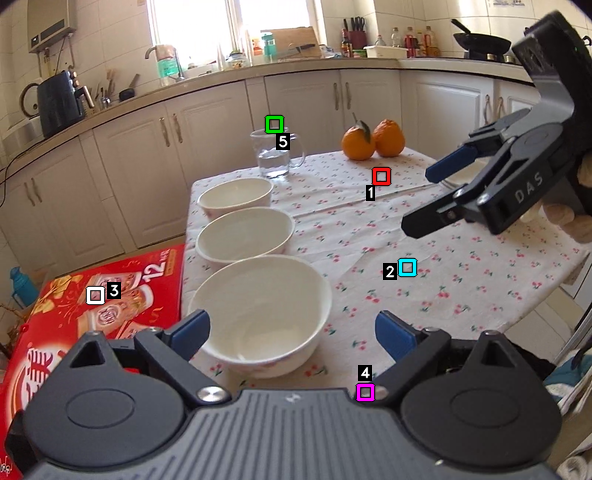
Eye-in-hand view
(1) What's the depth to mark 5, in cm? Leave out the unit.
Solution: 120.9
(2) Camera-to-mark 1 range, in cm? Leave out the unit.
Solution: 51.0
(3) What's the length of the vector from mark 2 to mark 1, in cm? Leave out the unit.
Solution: 27.8
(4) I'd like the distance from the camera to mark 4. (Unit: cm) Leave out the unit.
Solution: 5.9
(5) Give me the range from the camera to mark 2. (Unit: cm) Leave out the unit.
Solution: 28.9
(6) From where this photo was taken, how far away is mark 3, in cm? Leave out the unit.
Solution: 34.9
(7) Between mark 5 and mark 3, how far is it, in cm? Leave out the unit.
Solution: 110.6
